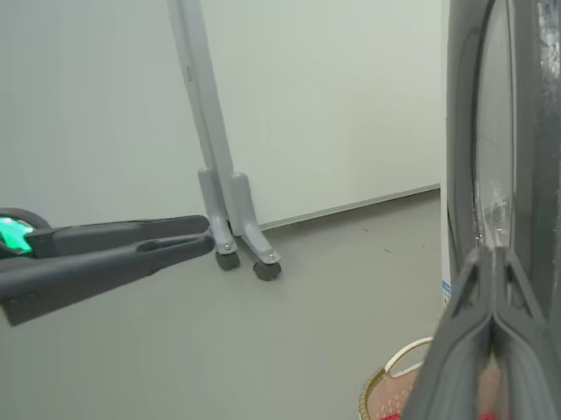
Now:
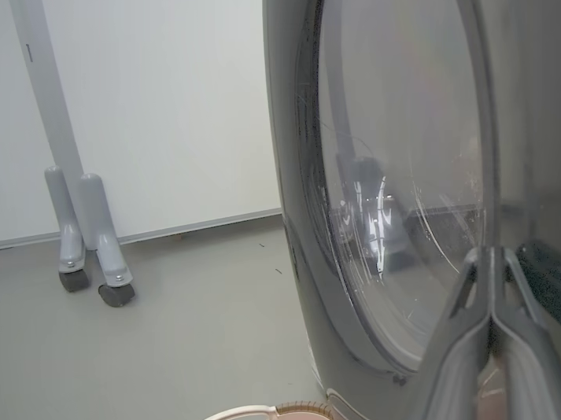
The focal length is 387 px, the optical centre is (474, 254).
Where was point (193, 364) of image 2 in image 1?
[345, 323]
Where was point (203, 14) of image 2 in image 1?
[321, 35]
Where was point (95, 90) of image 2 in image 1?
[243, 104]
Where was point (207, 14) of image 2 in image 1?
[324, 34]
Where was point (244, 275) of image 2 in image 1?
[357, 255]
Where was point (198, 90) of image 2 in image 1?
[317, 99]
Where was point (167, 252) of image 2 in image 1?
[287, 237]
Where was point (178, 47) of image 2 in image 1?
[303, 64]
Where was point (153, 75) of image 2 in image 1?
[284, 89]
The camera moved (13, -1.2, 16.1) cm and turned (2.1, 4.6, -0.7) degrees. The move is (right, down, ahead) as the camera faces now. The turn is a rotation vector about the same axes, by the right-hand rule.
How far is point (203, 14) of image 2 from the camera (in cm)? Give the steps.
In image 1: (321, 35)
Lens distortion: too large to triangulate
Depth by eye: about 86.6 cm
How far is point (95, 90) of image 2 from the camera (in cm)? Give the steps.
In image 1: (243, 104)
Lens distortion: too large to triangulate
Depth by eye: about 77.3 cm
